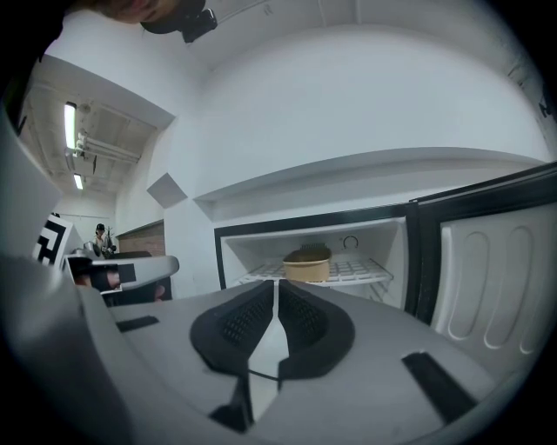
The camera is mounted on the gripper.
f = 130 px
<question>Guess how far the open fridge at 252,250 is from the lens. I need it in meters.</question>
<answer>0.401 m.</answer>
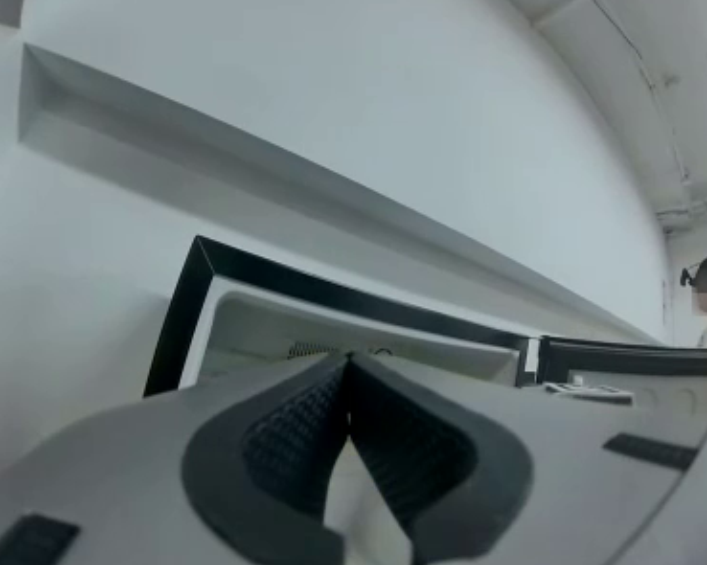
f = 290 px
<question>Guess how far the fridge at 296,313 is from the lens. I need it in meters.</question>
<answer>0.232 m.</answer>
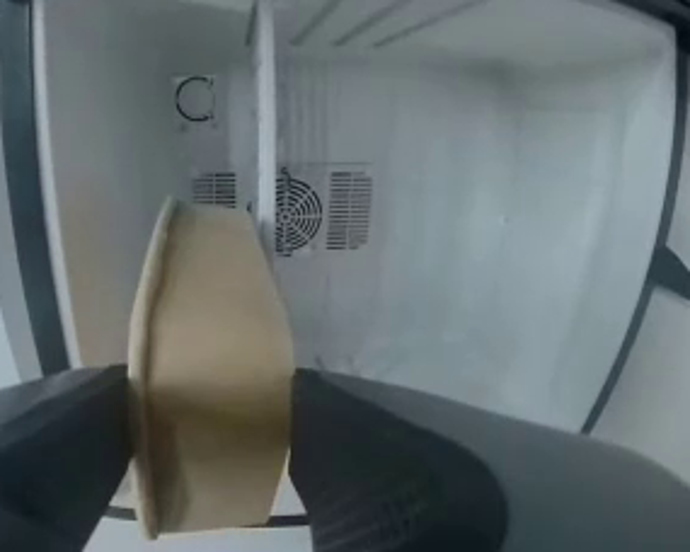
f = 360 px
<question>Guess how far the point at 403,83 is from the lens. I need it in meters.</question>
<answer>0.359 m.</answer>
